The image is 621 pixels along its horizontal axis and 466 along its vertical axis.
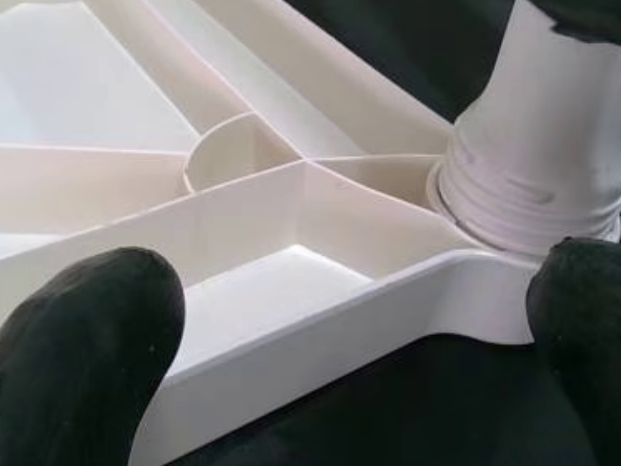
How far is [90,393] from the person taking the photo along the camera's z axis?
0.07 m

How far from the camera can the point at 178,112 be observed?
0.26 m

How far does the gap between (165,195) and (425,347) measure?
8.7cm

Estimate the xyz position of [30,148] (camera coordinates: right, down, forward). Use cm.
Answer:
(-7.7, -2.3, 18.7)

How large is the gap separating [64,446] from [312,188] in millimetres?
135

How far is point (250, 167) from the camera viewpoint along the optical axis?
21.4cm

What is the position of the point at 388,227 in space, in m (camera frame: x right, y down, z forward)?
(0.021, -0.002, 0.186)

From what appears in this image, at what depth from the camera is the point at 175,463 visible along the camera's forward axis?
0.553 ft

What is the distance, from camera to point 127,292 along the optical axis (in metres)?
0.09

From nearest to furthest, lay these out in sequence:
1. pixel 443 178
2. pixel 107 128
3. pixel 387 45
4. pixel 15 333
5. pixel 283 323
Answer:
pixel 15 333 < pixel 283 323 < pixel 443 178 < pixel 107 128 < pixel 387 45

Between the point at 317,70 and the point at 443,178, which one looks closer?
the point at 443,178

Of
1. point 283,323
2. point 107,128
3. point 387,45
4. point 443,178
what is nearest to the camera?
point 283,323

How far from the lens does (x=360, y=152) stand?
0.797ft

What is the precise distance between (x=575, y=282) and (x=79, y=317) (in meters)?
0.06

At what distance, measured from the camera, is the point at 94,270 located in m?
0.09

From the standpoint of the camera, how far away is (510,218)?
0.17 meters

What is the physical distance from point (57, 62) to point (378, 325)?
0.617 ft

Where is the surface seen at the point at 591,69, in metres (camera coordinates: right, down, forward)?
(0.060, -0.035, 0.147)

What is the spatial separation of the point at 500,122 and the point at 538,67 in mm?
18

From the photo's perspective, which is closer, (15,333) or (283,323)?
(15,333)

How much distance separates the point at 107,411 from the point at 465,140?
13.2cm

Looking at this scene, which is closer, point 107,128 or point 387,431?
point 387,431

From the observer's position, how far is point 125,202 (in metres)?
0.20
